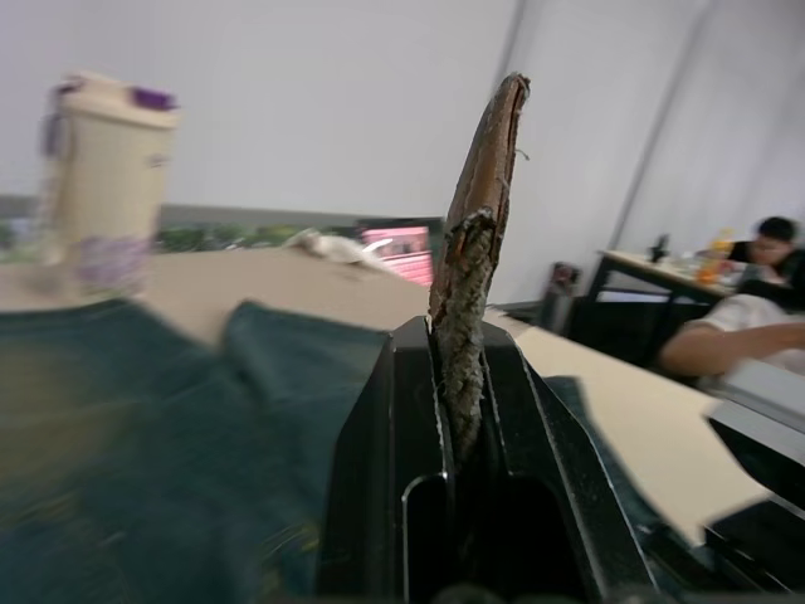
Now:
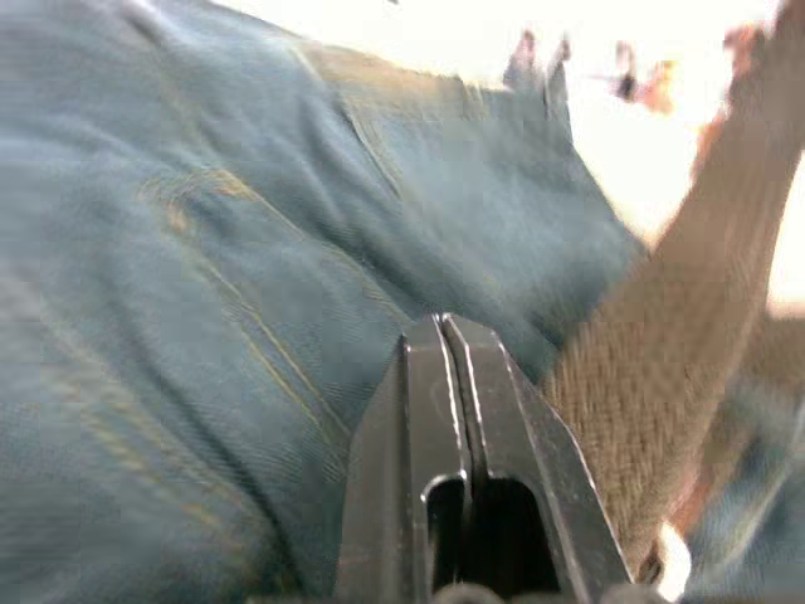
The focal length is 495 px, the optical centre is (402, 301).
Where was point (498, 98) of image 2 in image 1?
hidden
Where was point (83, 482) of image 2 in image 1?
out of view
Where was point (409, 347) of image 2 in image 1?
on the gripper
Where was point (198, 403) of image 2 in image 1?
out of view
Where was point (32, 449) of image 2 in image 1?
out of view
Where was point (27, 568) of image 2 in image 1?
out of view
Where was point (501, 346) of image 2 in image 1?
on the gripper
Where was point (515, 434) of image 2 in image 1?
on the gripper
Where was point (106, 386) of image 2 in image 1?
out of view
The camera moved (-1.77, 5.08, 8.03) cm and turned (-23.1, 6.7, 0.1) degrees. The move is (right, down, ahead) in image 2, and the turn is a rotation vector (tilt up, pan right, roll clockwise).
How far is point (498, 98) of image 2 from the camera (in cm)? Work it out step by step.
Same point in image 1: hidden, so can't triangulate
Depth ~ 33.8 cm
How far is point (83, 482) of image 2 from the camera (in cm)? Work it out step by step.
Same point in image 1: out of view, so can't triangulate
Depth ~ 8.9 cm
